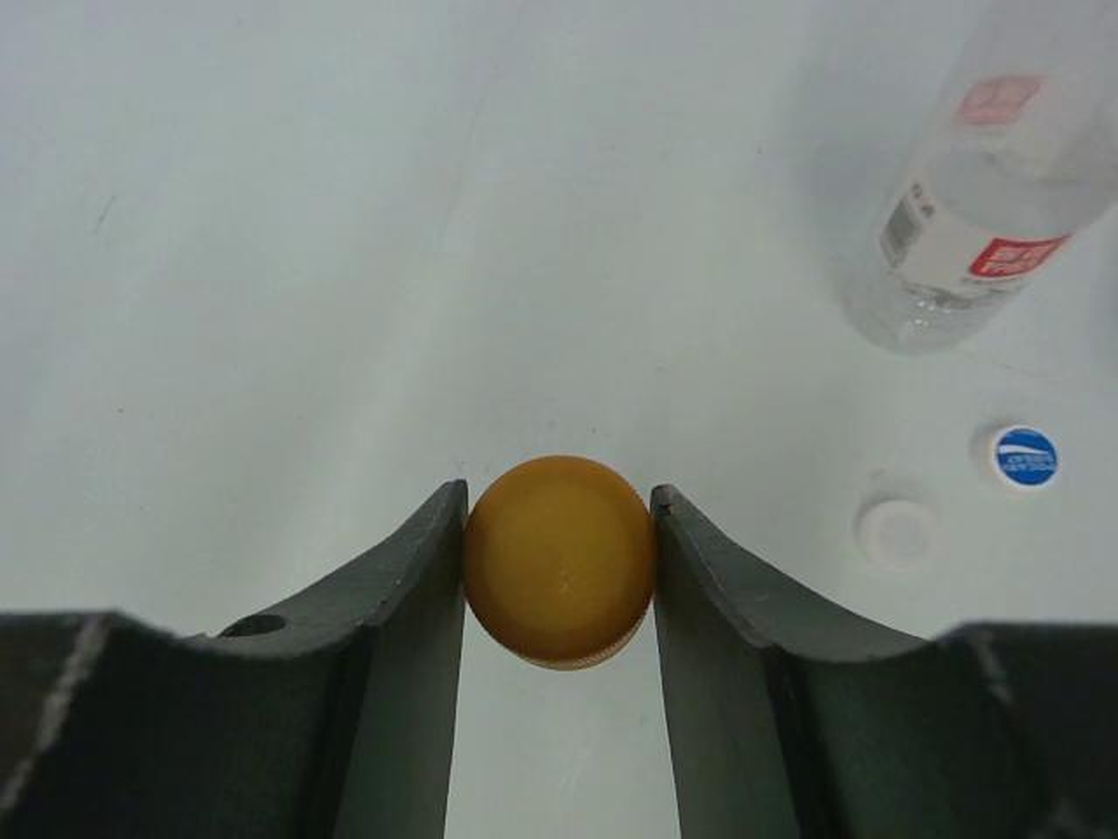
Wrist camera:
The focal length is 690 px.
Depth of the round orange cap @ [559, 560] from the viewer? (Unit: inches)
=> ~5.0 in
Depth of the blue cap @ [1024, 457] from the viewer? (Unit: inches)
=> ~11.3 in
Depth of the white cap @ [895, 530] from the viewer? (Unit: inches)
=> ~11.6 in
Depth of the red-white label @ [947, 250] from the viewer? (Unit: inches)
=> ~9.2 in
